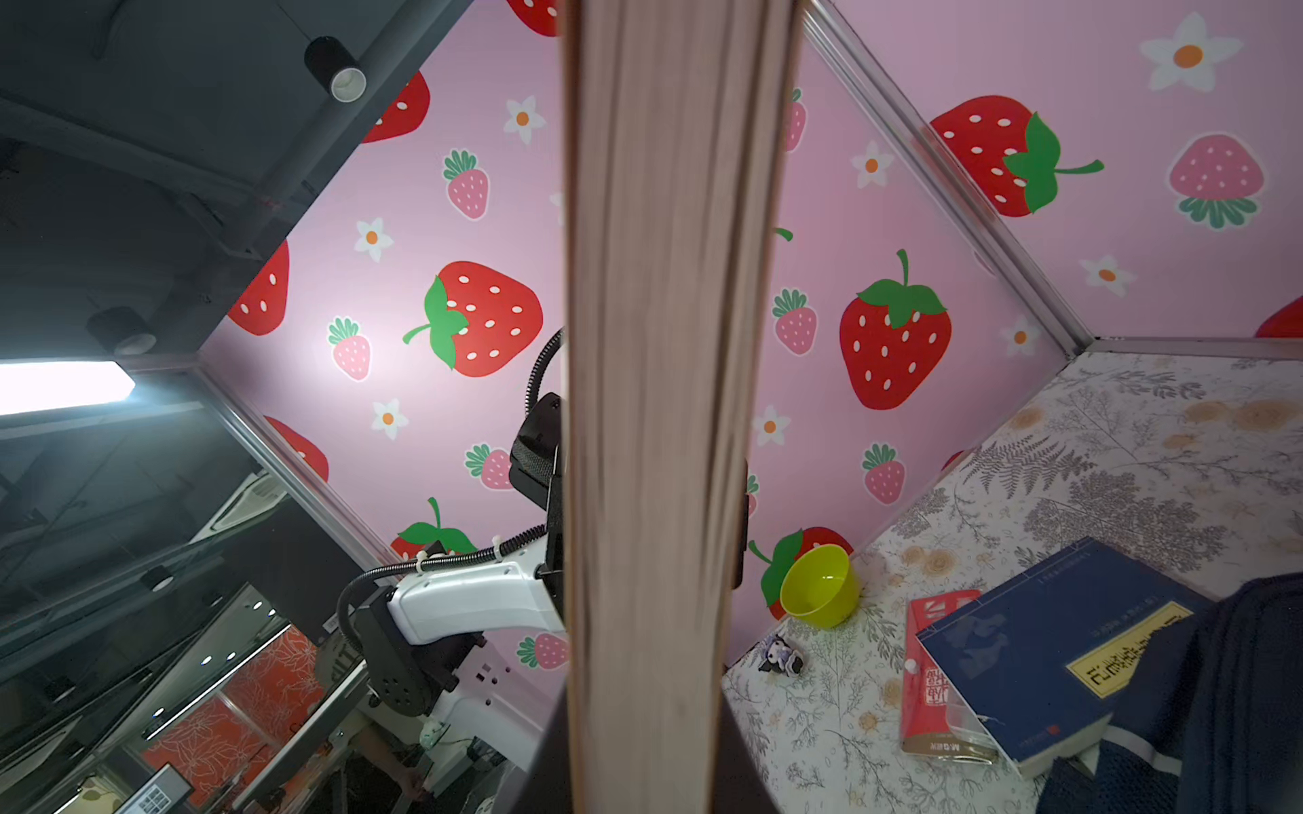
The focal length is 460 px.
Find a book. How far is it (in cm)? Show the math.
Location: (1038, 651)
Endpoints: (971, 710), (1173, 580)
Apparent size = √((1173 − 971)² + (710 − 580)²) = 240 px
True size ≈ 18.8 cm
Distance from the camera = focal length × true size / apparent size = 460 × 18.8 / 240 = 36.0 cm
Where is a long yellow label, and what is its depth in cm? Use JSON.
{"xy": [1106, 668], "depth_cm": 35.1}
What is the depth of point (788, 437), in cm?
73.0
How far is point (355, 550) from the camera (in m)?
0.752
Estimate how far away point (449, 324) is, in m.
0.724
